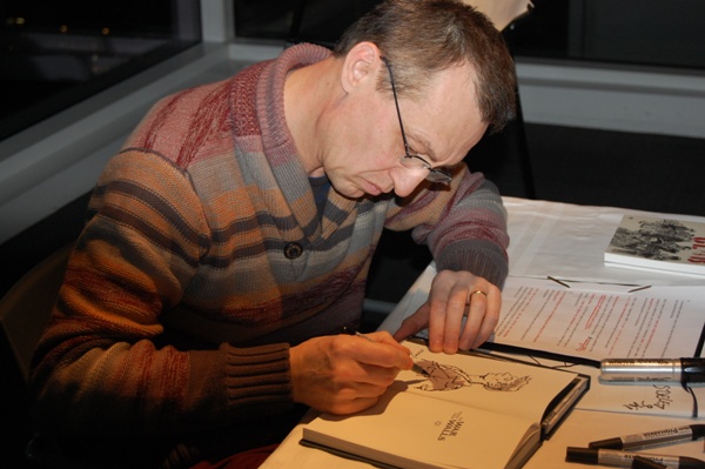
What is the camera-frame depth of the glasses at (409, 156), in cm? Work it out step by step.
Edge pixels: (381, 59), (450, 184)
Physical span across the line of sight ≈ 15.4 cm
Span in pixels = √((450 − 381)² + (184 − 59)²) = 143 px
Focal length ≈ 1350 px
Depth = focal length × physical span ÷ span in pixels = 1350 × 15.4 ÷ 143 = 145.4 cm
